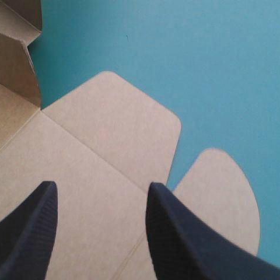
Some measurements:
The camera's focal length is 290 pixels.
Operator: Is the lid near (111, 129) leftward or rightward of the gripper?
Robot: right
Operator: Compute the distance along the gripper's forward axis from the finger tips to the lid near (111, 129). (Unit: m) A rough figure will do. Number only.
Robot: 0.24
